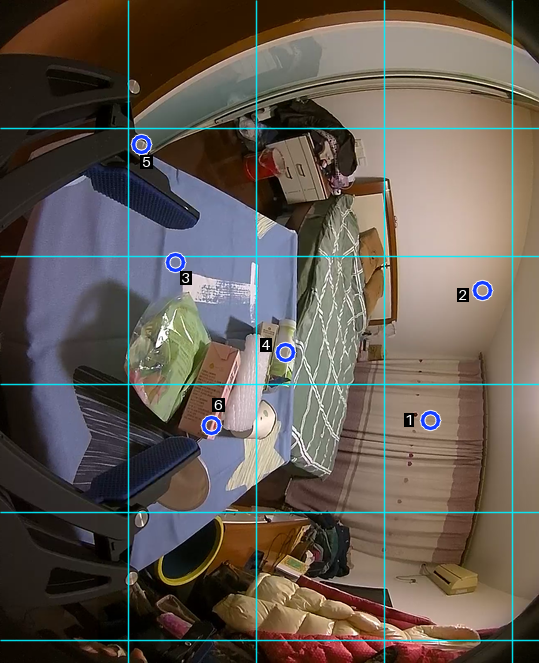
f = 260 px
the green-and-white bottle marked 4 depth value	55.9 cm
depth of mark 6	28.7 cm
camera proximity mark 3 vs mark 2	Mark 3
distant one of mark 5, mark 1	Mark 1
